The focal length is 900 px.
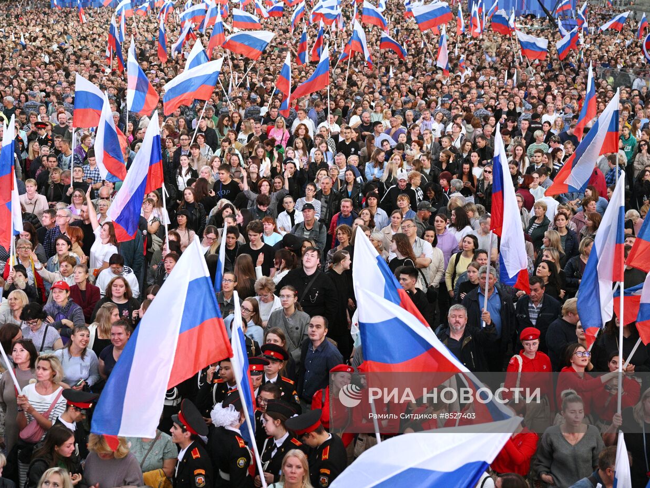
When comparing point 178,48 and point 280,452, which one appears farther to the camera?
point 178,48

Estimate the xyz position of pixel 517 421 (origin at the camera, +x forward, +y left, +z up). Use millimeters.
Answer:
(4780, -1022, -943)

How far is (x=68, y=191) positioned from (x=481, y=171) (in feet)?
19.7

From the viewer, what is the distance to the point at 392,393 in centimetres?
614

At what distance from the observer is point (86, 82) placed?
13016mm

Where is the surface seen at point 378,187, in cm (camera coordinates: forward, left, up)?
(1297, -77, 81)

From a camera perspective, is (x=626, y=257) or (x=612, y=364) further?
(x=626, y=257)

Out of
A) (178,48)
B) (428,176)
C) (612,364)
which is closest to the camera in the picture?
(612,364)

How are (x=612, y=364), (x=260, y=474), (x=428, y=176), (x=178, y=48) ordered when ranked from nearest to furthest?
1. (x=260, y=474)
2. (x=612, y=364)
3. (x=428, y=176)
4. (x=178, y=48)

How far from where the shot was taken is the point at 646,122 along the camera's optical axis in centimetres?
1703

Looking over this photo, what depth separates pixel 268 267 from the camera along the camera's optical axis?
401 inches

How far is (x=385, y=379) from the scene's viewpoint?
5.87 meters

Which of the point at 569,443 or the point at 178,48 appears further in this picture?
the point at 178,48

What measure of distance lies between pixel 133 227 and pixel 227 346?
4008 mm

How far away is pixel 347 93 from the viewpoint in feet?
67.1

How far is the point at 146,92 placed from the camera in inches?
582

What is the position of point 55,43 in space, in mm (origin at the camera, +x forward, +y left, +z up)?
(32076, 9569, 7129)

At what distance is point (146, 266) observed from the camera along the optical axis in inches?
427

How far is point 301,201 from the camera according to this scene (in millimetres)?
11666

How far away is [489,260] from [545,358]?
3.47 feet

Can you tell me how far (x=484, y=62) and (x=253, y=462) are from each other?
73.5 ft

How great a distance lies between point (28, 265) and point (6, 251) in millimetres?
462

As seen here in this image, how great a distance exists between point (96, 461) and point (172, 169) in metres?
8.80
